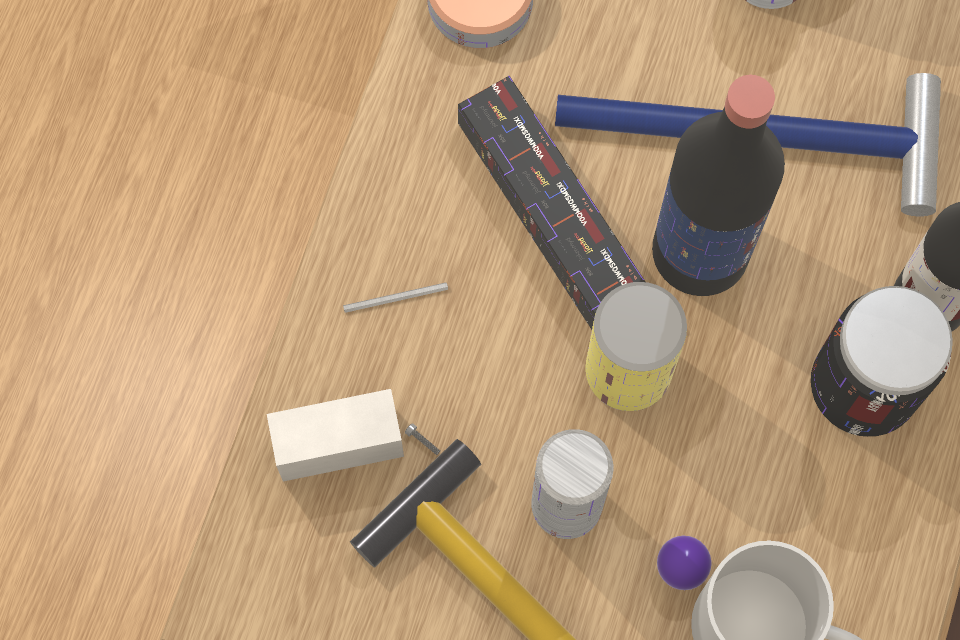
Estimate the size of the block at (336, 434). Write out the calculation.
Actual size ~ 9.2 cm
Opposite edges: (273, 448), (397, 422)
Apparent size = sqrt((397 - 273)**2 + (448 - 422)**2) = 127 px
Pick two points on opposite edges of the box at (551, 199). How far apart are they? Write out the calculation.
Actual size ~ 5.3 cm
Opposite edges: (520, 219), (578, 182)
Apparent size = sqrt((578 - 520)**2 + (219 - 182)**2) = 69 px
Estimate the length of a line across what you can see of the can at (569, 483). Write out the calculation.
Actual size ~ 5.0 cm
Opposite edges: (535, 477), (607, 491)
Apparent size = sqrt((607 - 535)**2 + (491 - 477)**2) = 73 px
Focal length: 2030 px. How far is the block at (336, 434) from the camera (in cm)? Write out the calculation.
Distance = focal length * actual size / apparent size = 2030 * 9.2 / 127 = 147.1 cm
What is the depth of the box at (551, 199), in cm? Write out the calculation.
Distance = focal length * actual size / apparent size = 2030 * 5.3 / 69 = 155.9 cm
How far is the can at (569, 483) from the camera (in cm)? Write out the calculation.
Distance = focal length * actual size / apparent size = 2030 * 5.0 / 73 = 139.0 cm
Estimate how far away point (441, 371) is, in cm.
154.7
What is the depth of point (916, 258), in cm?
147.7
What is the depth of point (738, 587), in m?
1.495
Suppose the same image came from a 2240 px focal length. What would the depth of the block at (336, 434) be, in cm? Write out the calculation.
Distance = focal length * actual size / apparent size = 2240 * 9.2 / 127 = 162.3 cm
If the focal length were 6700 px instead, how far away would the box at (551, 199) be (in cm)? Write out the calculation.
Distance = focal length * actual size / apparent size = 6700 * 5.3 / 69 = 514.6 cm
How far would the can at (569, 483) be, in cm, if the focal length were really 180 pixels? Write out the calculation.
Distance = focal length * actual size / apparent size = 180 * 5.0 / 73 = 12.3 cm
